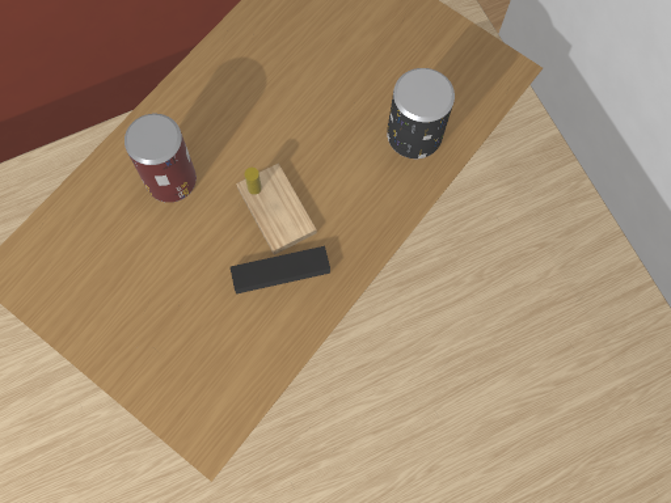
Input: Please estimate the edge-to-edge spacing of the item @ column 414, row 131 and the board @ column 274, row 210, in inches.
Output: 5.7
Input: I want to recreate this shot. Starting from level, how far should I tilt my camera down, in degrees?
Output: 71
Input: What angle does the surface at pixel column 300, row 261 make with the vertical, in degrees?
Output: 90
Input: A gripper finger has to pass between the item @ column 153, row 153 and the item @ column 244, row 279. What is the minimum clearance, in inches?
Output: 4.6
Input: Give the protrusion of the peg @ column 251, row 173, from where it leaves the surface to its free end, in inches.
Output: 1.7
